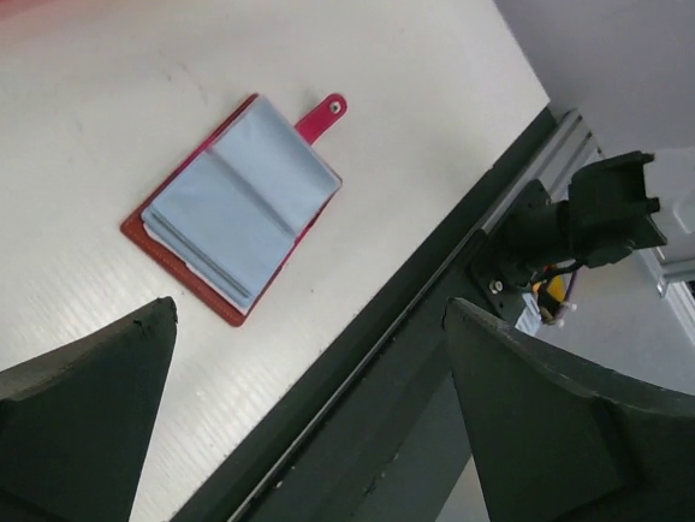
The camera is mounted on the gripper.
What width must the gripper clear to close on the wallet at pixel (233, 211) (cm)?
10.0 centimetres.
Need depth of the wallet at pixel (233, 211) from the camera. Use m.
0.332 metres.
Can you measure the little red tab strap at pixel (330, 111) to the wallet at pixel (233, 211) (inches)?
5.2 inches.
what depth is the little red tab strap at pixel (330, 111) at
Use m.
0.400 metres.
